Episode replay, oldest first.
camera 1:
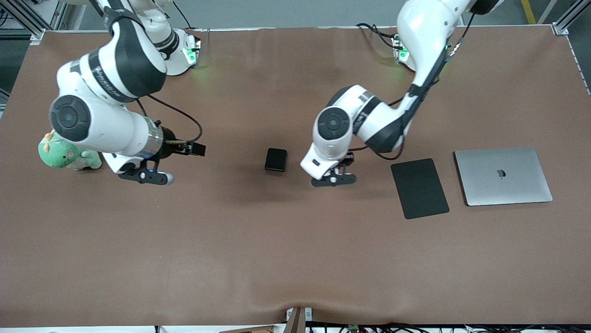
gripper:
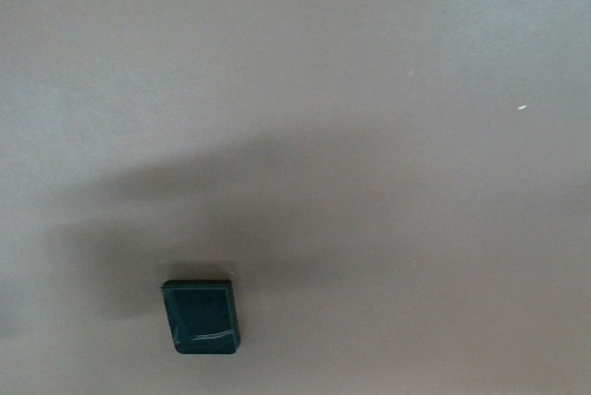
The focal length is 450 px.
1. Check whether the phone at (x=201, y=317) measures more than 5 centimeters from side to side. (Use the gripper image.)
Yes.
